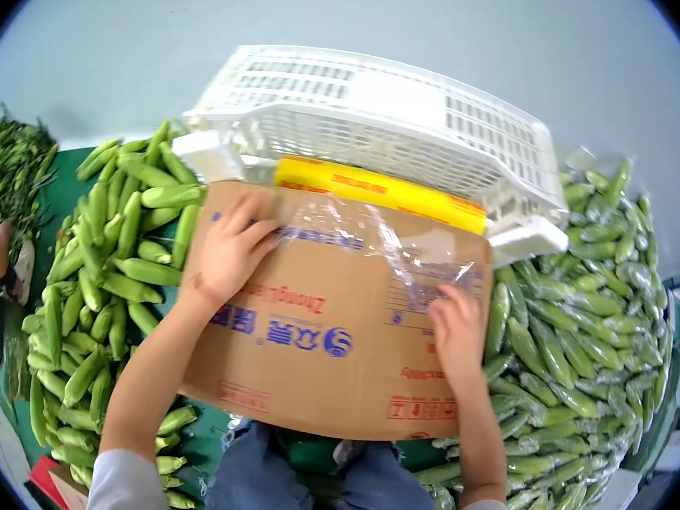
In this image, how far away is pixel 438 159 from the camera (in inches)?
17.14

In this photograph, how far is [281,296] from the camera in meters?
0.350

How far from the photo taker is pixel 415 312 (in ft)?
1.181

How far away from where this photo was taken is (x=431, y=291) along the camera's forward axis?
369 millimetres

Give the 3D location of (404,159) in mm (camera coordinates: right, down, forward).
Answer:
(126, -184, 474)

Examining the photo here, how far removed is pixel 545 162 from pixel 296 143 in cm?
45.6

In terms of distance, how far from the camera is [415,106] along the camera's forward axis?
281mm

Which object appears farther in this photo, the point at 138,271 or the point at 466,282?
the point at 138,271

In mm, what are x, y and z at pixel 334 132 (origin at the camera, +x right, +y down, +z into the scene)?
(-10, -227, 448)

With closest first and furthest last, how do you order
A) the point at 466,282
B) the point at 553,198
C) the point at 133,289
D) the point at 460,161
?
the point at 553,198, the point at 466,282, the point at 460,161, the point at 133,289

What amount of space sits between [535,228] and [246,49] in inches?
19.22

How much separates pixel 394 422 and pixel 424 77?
49.4cm

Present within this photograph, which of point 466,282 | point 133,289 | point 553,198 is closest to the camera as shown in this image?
point 553,198

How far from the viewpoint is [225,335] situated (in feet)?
1.085

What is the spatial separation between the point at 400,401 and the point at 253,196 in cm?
35.5

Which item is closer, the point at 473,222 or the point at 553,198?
the point at 553,198

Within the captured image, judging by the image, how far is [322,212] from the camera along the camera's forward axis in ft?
1.262

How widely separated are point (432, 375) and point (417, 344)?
0.181 ft

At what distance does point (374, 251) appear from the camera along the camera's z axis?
0.373m

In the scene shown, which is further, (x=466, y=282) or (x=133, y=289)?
(x=133, y=289)

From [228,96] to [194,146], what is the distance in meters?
0.079

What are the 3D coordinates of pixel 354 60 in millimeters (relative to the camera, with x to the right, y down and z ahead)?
(21, -278, 299)

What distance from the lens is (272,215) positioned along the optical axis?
0.370 m
